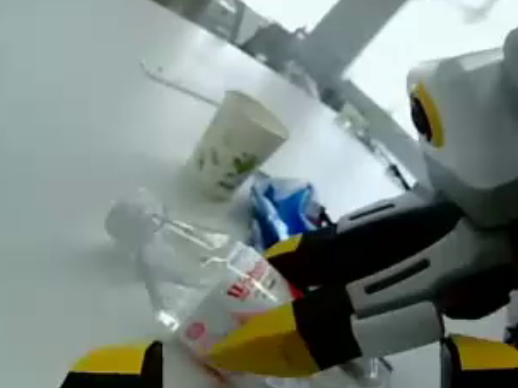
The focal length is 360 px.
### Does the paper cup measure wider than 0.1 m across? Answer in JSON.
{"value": false}

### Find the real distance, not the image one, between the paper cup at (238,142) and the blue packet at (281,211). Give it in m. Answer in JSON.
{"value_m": 0.075}

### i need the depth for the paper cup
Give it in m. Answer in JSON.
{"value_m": 0.284}

